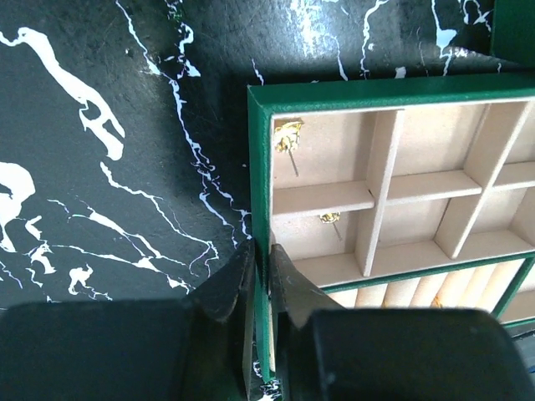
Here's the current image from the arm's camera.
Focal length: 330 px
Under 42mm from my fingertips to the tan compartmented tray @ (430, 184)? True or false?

False

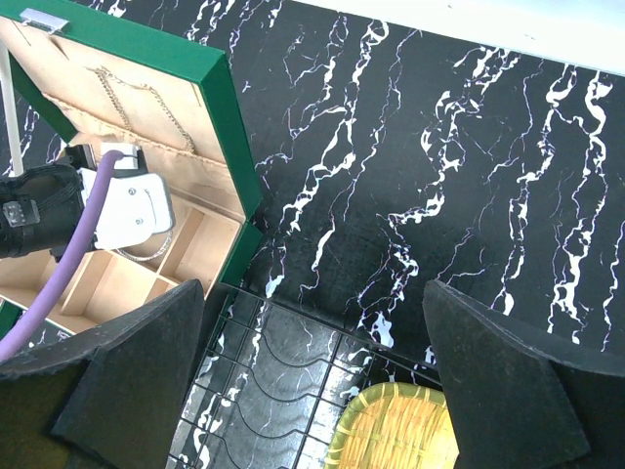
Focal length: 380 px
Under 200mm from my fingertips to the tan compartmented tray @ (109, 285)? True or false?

False

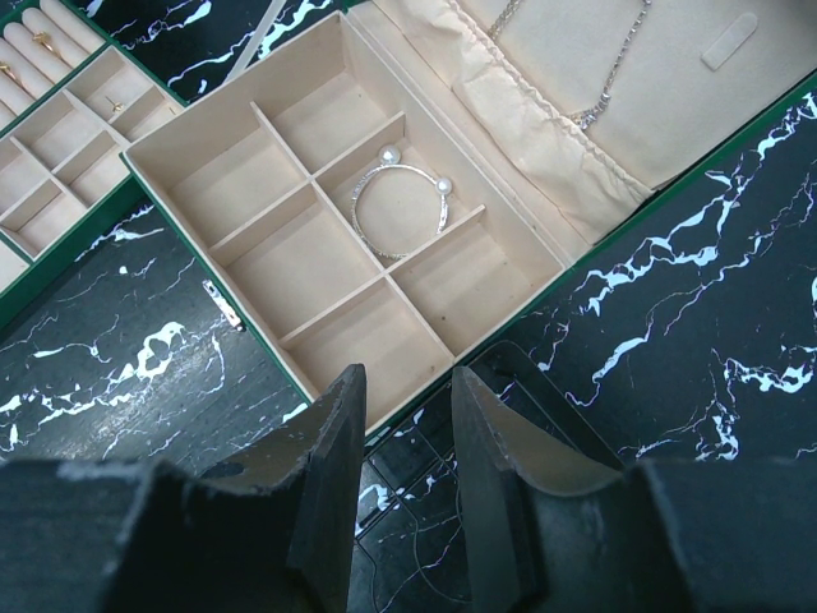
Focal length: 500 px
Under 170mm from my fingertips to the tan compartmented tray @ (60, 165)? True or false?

False

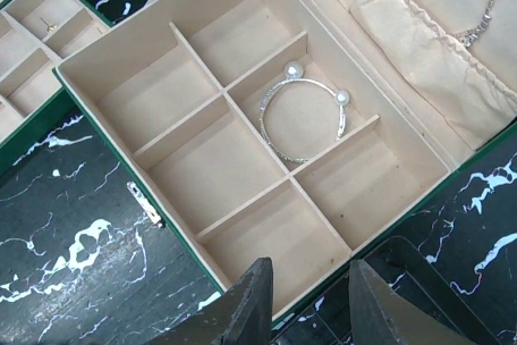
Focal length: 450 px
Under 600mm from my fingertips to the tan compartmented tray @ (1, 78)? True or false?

True

